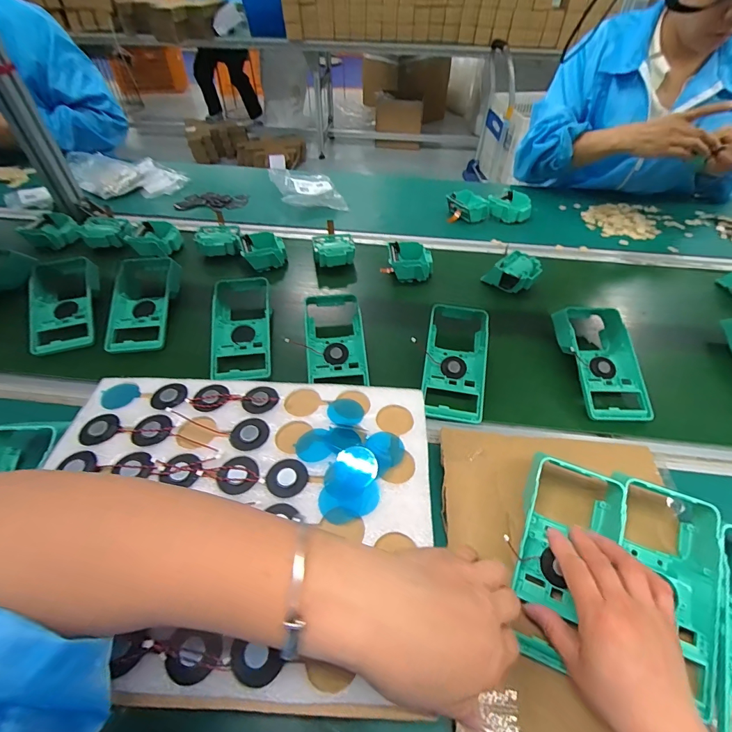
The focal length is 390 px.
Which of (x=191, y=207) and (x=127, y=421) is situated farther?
(x=191, y=207)

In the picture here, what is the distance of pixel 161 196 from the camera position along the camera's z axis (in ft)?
3.048

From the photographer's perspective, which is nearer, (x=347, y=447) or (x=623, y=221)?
(x=347, y=447)

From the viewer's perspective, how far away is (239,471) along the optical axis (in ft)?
1.073

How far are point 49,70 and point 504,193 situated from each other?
124.1 centimetres

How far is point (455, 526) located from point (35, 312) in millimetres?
700

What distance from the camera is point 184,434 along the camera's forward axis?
1.165 ft

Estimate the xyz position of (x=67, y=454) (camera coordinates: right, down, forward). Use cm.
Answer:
(-26.5, 7.8, 34.6)

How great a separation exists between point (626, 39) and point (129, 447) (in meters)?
1.210

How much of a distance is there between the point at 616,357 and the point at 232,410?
1.733 ft

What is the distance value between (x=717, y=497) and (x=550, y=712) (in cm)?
29.9

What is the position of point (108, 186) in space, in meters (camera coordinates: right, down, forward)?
(-0.615, -0.429, 0.928)

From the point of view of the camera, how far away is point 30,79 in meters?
0.985

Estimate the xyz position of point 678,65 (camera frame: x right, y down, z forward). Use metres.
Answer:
(0.666, -0.641, 0.830)

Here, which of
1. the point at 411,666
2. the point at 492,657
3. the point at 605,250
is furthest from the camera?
the point at 605,250

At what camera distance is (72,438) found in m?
0.351

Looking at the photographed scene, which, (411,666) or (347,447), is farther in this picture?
(347,447)

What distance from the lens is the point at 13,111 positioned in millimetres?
724

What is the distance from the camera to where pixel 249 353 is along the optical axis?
1.840 feet

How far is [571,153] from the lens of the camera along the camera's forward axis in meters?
0.874

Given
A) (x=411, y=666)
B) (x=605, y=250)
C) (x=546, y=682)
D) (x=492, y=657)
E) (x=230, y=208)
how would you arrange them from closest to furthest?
1. (x=411, y=666)
2. (x=492, y=657)
3. (x=546, y=682)
4. (x=605, y=250)
5. (x=230, y=208)

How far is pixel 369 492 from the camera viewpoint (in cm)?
31.4

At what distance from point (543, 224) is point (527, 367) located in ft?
1.325
